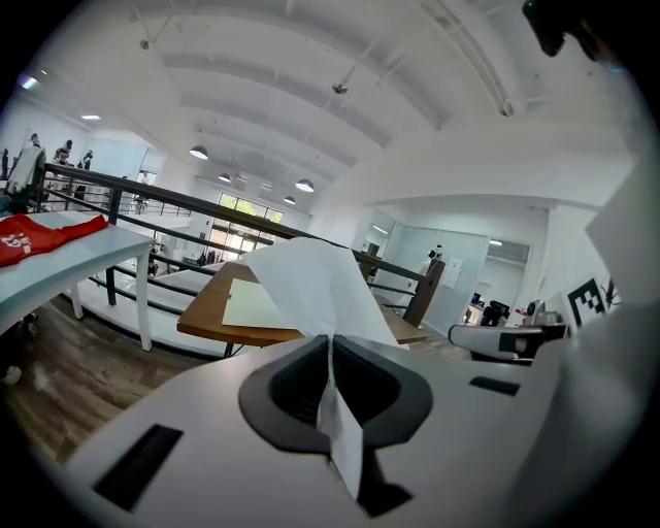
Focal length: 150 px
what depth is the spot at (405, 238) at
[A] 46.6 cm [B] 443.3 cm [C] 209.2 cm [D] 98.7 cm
[B]
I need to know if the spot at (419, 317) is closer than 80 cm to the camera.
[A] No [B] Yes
[A]
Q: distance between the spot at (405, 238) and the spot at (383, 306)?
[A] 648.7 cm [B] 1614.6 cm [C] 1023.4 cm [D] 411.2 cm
[D]
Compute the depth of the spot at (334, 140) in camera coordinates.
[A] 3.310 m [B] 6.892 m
[A]
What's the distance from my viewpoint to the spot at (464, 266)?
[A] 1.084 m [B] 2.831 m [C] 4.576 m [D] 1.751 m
[B]
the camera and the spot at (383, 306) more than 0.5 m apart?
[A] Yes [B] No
[A]
